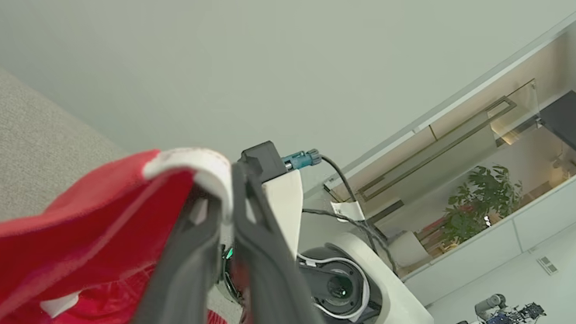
more remote of point (408, 187) and point (185, 249): point (408, 187)
far object point (448, 279) vs point (309, 18): point (448, 279)
farther object (point (222, 35) | point (478, 290)): point (478, 290)
point (521, 106) distance to camera: 12.3 feet
3D distance between point (448, 279) and point (521, 106): 5.5 feet
point (408, 187) to point (478, 290) straight line: 3.6 feet
